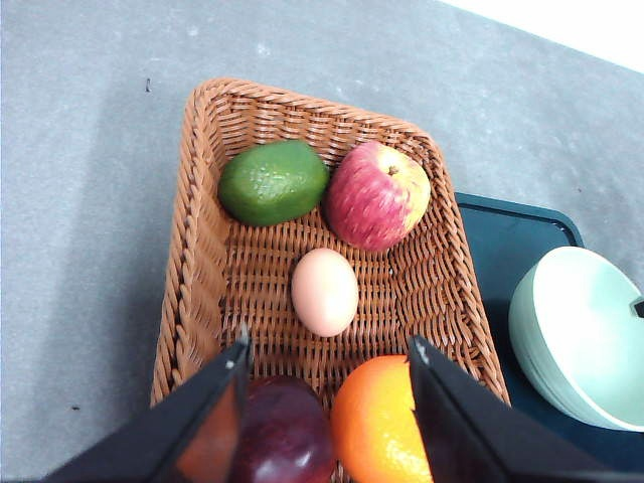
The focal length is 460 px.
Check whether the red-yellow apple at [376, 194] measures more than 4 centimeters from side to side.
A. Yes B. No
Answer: A.
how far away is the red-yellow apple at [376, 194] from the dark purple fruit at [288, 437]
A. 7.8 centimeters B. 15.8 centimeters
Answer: B.
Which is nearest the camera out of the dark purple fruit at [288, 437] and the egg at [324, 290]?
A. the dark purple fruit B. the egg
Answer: A.
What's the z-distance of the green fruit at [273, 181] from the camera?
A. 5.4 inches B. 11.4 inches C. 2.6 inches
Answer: B.
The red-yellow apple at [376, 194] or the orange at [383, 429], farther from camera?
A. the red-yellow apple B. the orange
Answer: A.
